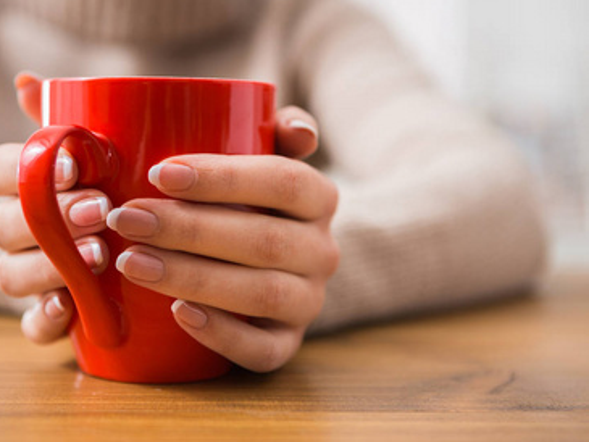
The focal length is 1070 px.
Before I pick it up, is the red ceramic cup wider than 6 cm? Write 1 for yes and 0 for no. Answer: 1
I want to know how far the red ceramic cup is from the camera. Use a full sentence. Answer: The distance from the camera to the red ceramic cup is 39 cm.
